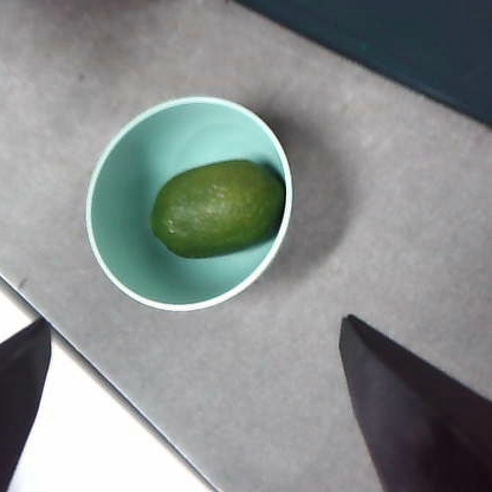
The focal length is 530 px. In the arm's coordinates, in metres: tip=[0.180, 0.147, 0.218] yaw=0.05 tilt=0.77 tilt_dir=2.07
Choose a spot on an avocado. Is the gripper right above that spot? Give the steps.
Avocado: at (215, 208)
Going straight down, the gripper lands at: (330, 358)
Offset right in the image ≈ -0.048 m
Offset up in the image ≈ 0.078 m
Image right, in the arm's axes = (cos(yaw), sin(yaw)) = (cos(0.05), sin(0.05)) = (0.999, 0.050)
Image up, in the arm's axes = (-sin(yaw), cos(yaw)) = (-0.050, 0.999)
Move = offset right × image right + offset up × image up = -0.048 × (0.999, 0.050) + 0.078 × (-0.050, 0.999) = (-0.052, 0.076) m
New position = tip + move = (0.180, 0.147) + (-0.052, 0.076) = (0.128, 0.223) m
Distance to move = √((-0.052)² + 0.076²) = 0.092 m
Lined up (within 0.02 m)? 0.092 ≥ 0.02, so no
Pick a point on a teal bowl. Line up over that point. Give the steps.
Teal bowl: at (183, 134)
Going straight down, the gripper lands at: (330, 358)
Offset right in the image ≈ -0.073 m
Offset up in the image ≈ 0.132 m
Image right, in the arm's axes = (cos(yaw), sin(yaw)) = (cos(0.05), sin(0.05)) = (0.999, 0.050)
Image up, in the arm's axes = (-sin(yaw), cos(yaw)) = (-0.050, 0.999)
Move = offset right × image right + offset up × image up = -0.073 × (0.999, 0.050) + 0.132 × (-0.050, 0.999) = (-0.080, 0.128) m
New position = tip + move = (0.180, 0.147) + (-0.080, 0.128) = (0.100, 0.275) m
Distance to move = √((-0.080)² + 0.128²) = 0.151 m
Lined up already (within 0.02 m)? 0.151 ≥ 0.02, so no
